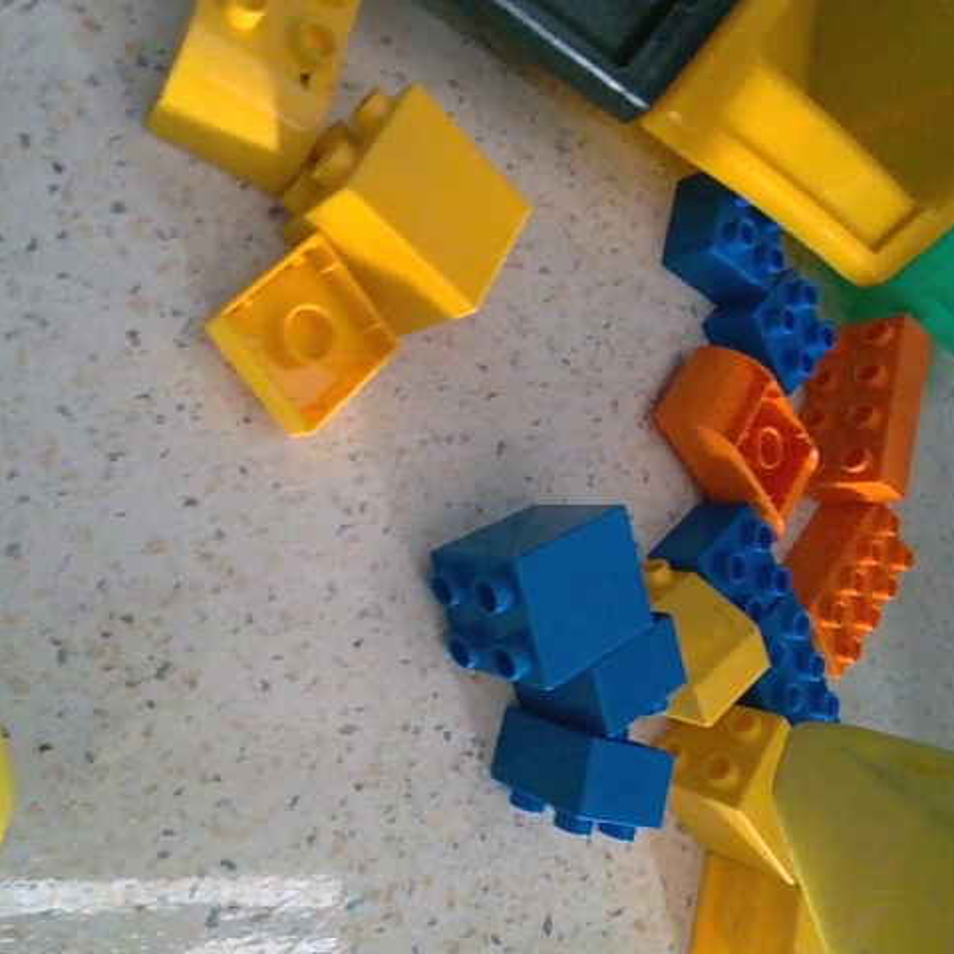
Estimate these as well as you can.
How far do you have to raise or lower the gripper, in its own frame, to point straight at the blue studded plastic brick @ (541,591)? The gripper's vertical error to the blue studded plastic brick @ (541,591), expressed in its own frame, is 2.8 cm down.
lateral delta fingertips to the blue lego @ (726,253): Maybe 10.1 cm to the right.
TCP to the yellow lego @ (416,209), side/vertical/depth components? About 0.4 cm to the right, 5.0 cm up and 9.8 cm forward.
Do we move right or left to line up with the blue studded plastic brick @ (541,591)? For the blue studded plastic brick @ (541,591), it's right.
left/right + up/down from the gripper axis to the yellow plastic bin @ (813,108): The in-plane displacement from the gripper axis to the yellow plastic bin @ (813,108) amounts to 11.6 cm to the right and 6.7 cm up.
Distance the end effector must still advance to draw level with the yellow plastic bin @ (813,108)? 16.9 cm or so.
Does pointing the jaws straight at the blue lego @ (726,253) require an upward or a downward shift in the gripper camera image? Move the hand up.
